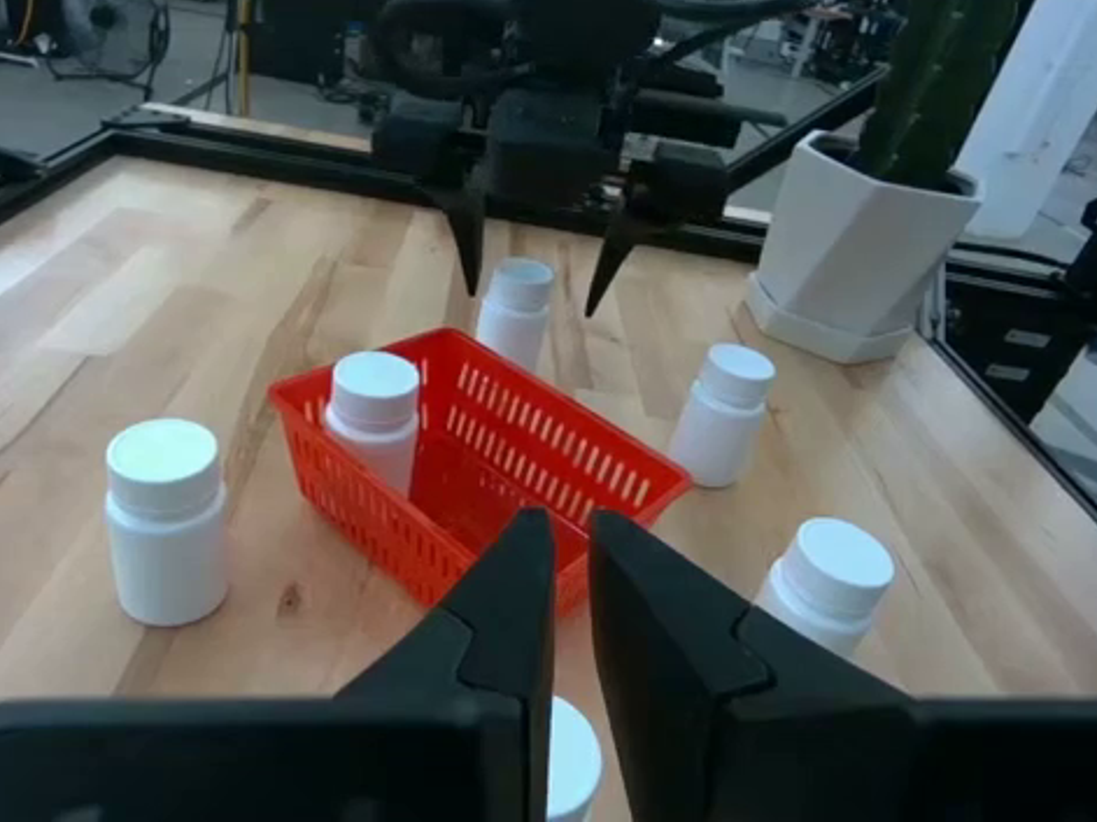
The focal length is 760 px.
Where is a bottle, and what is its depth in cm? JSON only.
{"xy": [164, 497], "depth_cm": 24.6}
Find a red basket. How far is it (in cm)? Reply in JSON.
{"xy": [515, 450], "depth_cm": 37.6}
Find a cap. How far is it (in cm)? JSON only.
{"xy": [837, 562], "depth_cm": 26.9}
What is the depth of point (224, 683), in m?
0.265
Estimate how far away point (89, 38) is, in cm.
365.3
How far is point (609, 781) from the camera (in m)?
0.261
